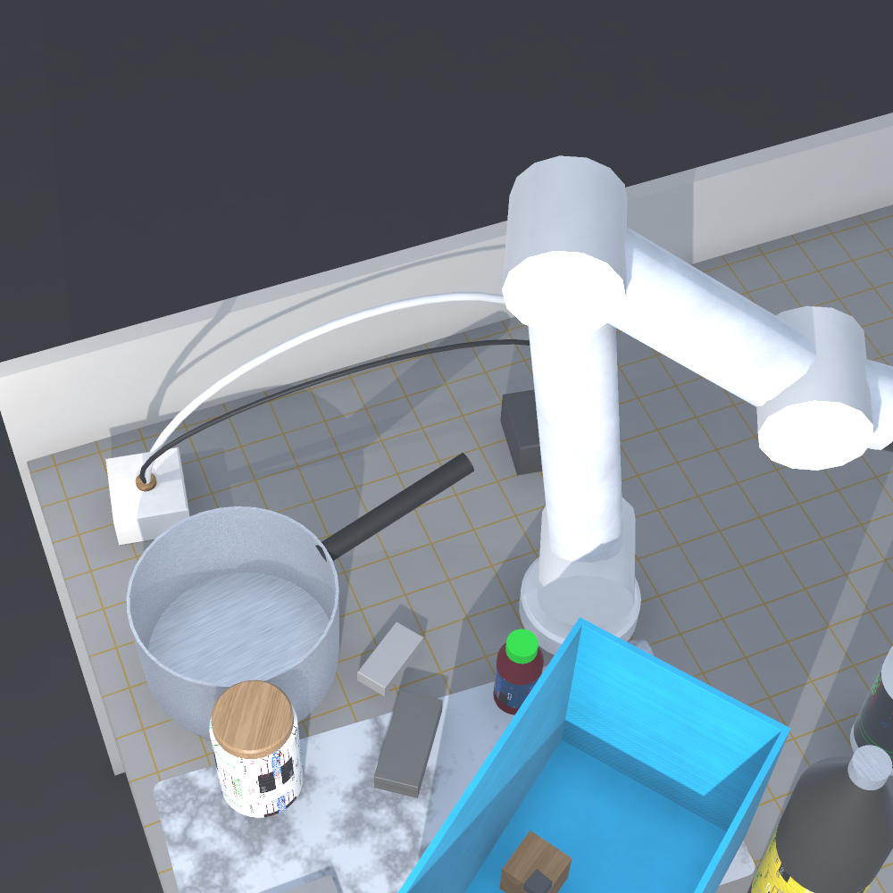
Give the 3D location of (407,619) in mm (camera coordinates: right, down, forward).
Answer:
(-40, 176, 1653)

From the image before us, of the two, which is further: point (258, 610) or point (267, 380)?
point (267, 380)

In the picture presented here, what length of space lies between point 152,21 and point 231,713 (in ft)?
7.571

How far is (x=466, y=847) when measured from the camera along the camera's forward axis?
4.553ft

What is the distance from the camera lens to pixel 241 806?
150.1 cm

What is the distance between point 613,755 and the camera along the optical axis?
1538mm

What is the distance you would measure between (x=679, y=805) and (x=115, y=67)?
228.1cm

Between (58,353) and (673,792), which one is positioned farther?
(58,353)

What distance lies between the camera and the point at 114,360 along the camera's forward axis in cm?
169.3

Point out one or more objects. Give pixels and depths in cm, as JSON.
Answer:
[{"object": "pot", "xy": [250, 602], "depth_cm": 165.6}, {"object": "block", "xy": [390, 658], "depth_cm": 160.4}]

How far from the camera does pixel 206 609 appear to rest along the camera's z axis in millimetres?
1649

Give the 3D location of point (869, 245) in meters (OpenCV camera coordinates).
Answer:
(0.519, -0.247, 1.990)

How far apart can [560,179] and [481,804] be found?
0.523 meters

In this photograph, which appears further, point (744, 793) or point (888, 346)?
point (888, 346)

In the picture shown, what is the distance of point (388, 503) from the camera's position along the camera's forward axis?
5.194 feet

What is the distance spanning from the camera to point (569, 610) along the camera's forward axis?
1.569 meters

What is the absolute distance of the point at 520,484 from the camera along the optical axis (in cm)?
175.9

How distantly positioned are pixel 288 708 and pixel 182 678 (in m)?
0.109
